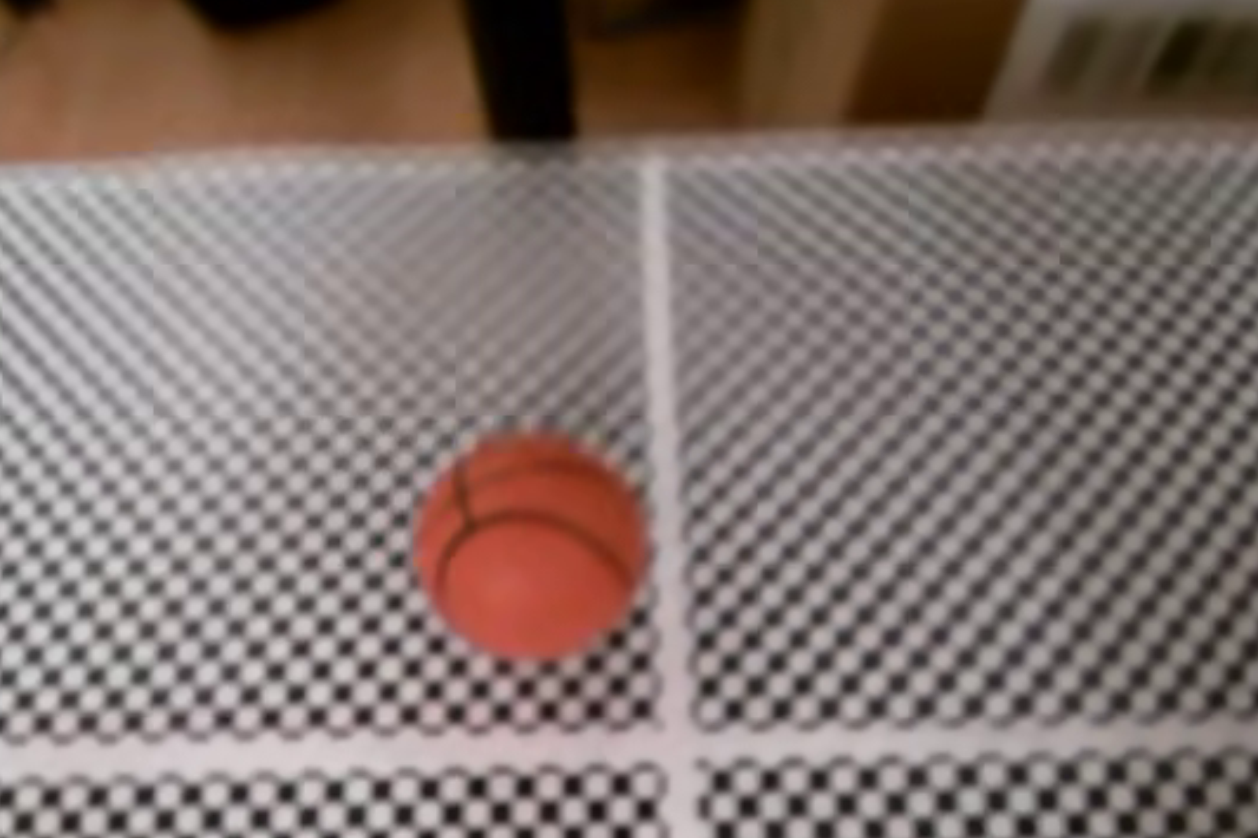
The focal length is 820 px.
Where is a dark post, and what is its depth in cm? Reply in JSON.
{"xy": [520, 46], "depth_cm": 26.2}
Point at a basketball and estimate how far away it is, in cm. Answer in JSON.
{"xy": [534, 541], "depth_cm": 18.6}
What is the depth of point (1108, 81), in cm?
40.9
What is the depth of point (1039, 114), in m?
0.424
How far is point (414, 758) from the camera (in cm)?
22.9
